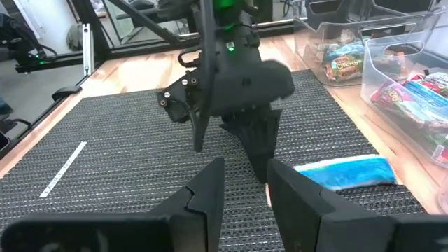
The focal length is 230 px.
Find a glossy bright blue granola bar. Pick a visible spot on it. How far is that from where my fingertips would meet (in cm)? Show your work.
Where the fingertips would meet: at (248, 166), depth ≈ 10.9 cm
Glossy bright blue granola bar: at (344, 172), depth ≈ 21.8 cm
Ahead = object depth − fingertip depth = 21.8 − 10.9 = 10.9 cm
Right of the fingertips ≈ 10.3 cm
Down from the fingertips ≈ 2.5 cm
Total distance = √(ahead² + right² + down²) = √(10.9² + 10.3² + 2.5²) = 15.2 cm
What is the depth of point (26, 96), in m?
0.546
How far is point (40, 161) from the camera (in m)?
0.330
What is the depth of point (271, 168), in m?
0.097
